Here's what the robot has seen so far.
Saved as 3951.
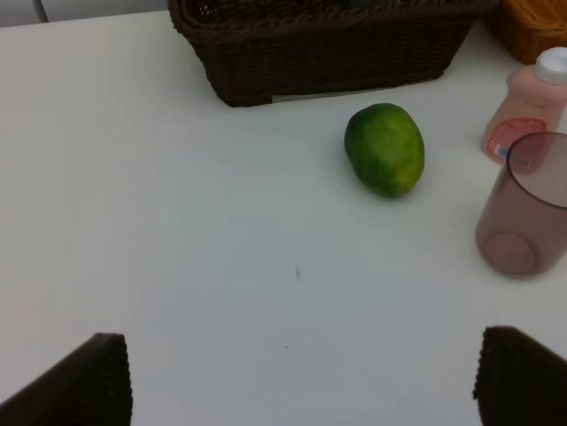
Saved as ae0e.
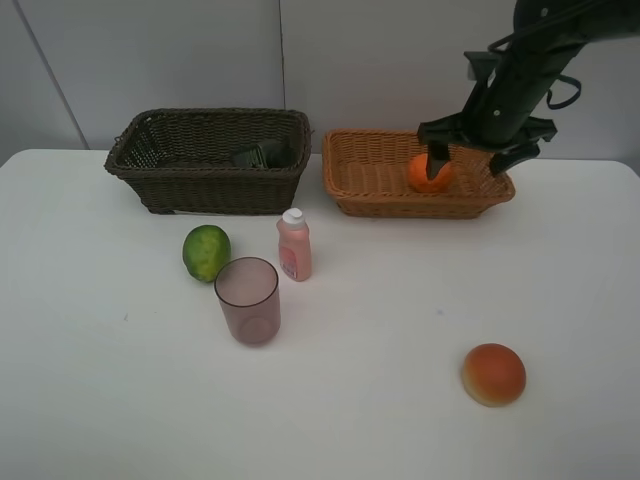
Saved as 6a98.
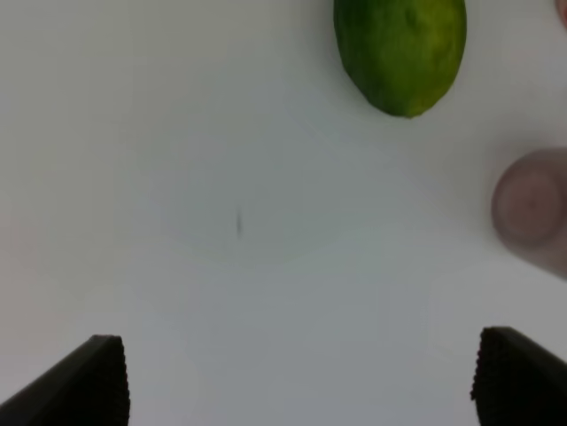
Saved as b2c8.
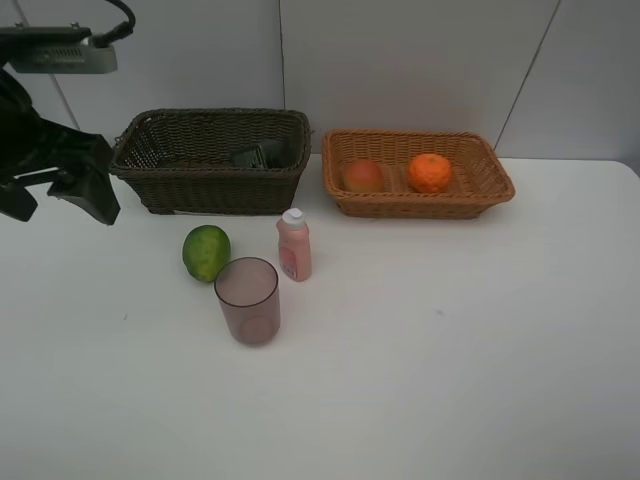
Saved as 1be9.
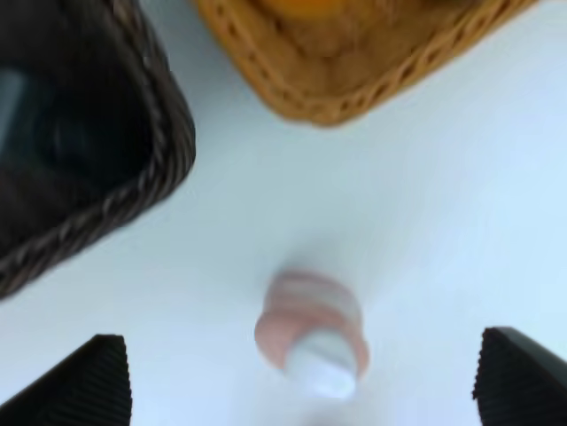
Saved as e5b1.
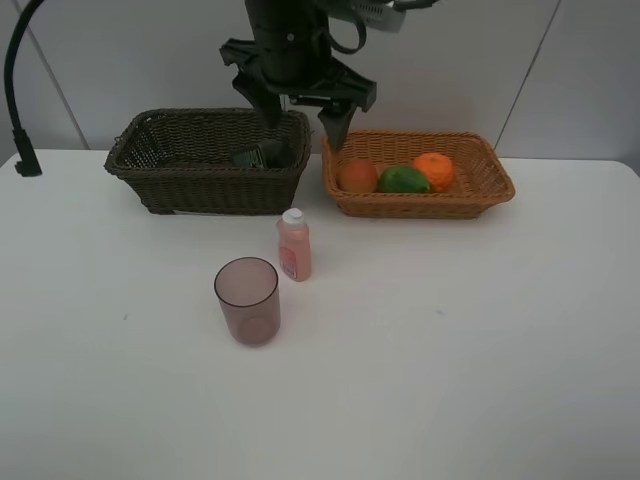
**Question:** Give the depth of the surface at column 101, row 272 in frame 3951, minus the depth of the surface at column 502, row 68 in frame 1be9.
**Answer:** 131 millimetres

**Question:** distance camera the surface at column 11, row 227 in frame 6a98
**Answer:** 285 millimetres

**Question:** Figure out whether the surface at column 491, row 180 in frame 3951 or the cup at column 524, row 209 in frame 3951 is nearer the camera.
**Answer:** The cup at column 524, row 209 in frame 3951

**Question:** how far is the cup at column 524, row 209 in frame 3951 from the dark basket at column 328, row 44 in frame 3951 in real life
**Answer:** 225 millimetres

